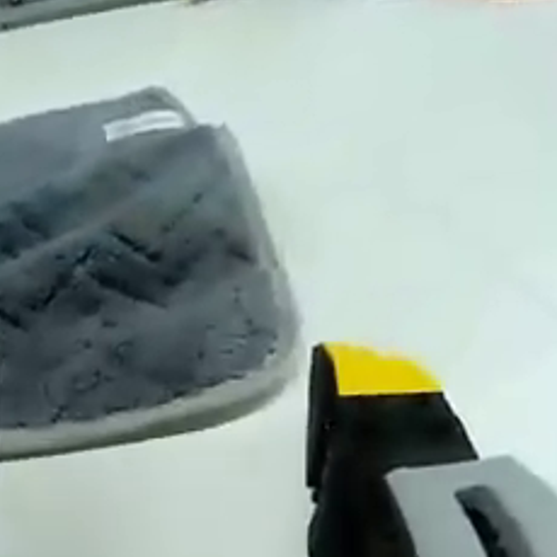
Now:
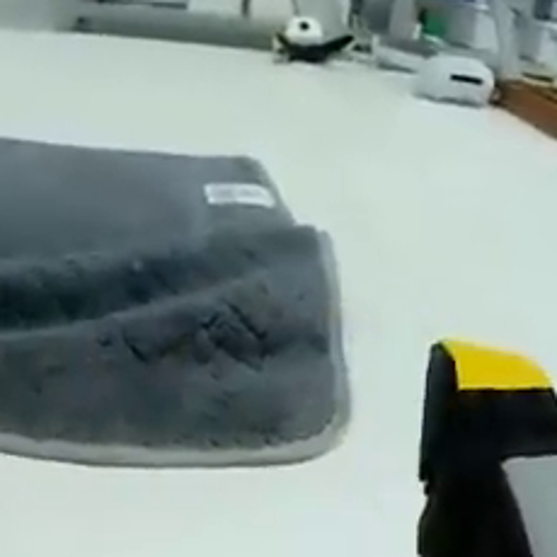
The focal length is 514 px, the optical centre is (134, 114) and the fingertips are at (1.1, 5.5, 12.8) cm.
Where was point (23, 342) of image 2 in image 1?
out of view
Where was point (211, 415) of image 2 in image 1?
[107, 375]
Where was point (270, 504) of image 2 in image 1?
[201, 473]
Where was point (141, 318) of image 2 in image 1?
[9, 273]
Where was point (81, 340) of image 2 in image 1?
out of view
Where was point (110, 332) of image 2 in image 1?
out of view
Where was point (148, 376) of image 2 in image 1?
[28, 344]
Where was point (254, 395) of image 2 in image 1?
[160, 337]
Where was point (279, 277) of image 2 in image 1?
[171, 185]
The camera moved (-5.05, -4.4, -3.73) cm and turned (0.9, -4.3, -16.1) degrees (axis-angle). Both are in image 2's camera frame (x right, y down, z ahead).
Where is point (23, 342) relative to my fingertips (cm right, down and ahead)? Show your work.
Same point in image 1: out of view, so can't triangulate
Depth by eye ≈ 20.4 cm
Right of the camera ≈ -4.9 cm
Down from the camera ≈ 9.9 cm
From the fingertips = (right, down, depth) - fingertips = (-4.9, 9.9, 20.4) - (1.1, 5.5, 12.8) = (-6.0, 4.4, 7.6) cm
Between the fingers? no
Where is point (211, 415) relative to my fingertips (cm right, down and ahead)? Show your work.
Same point in image 1: (107, 375)
Lens distortion: too large to triangulate
Depth by eye ≈ 17.7 cm
Right of the camera ≈ 3.1 cm
Down from the camera ≈ 11.9 cm
From the fingertips = (right, down, depth) - fingertips = (3.1, 11.9, 17.7) - (1.1, 5.5, 12.8) = (2.0, 6.4, 4.9) cm
Between the fingers? no
